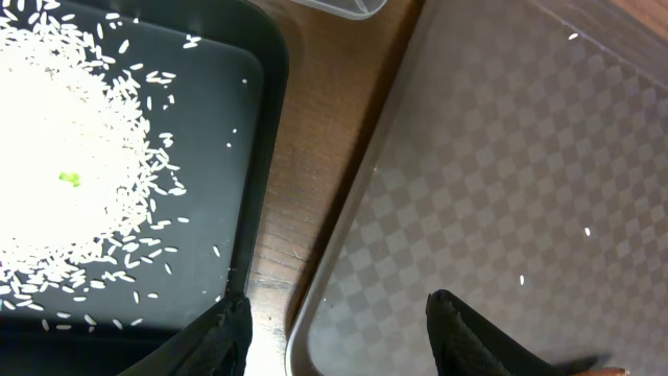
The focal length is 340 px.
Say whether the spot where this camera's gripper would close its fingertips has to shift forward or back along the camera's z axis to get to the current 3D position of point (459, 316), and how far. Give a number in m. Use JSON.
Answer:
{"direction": "back", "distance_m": 0.021}

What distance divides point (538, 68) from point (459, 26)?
2.42 inches

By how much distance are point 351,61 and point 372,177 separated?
0.07 meters

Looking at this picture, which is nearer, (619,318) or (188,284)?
(188,284)

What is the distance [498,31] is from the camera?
0.21 m

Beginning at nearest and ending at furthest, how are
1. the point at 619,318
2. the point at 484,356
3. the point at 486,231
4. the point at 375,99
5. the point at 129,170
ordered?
the point at 484,356 < the point at 129,170 < the point at 375,99 < the point at 486,231 < the point at 619,318

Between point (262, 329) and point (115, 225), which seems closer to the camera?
point (115, 225)

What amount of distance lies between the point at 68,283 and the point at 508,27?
0.29 meters

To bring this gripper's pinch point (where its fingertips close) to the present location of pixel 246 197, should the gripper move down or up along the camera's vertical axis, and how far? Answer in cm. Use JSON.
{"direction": "up", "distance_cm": 2.9}

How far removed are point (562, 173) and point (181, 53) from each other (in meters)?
0.25

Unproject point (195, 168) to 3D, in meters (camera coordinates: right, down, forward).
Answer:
(-0.075, -0.011, 0.179)

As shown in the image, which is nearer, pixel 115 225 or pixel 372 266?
pixel 115 225

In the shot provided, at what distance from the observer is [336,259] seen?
0.20 meters

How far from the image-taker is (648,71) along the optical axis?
0.775 ft

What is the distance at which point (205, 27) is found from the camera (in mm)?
170

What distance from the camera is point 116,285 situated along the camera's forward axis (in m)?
0.18

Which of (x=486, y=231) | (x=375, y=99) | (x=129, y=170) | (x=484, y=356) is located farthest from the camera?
(x=486, y=231)

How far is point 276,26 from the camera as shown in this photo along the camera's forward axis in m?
0.18

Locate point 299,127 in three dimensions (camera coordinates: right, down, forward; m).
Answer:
(-0.021, -0.034, 0.190)

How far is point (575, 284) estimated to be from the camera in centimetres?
24.7

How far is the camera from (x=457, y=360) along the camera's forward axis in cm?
7.6

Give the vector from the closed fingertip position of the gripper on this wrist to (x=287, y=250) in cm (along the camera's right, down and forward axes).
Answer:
(-2.8, 0.2, 10.3)

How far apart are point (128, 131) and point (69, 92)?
3.1 cm

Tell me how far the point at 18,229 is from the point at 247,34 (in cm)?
14.9

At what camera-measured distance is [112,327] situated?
0.592ft

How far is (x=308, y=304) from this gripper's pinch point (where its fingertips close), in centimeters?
11.5

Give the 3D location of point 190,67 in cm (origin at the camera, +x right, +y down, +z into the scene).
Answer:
(-7.5, -6.2, 17.2)
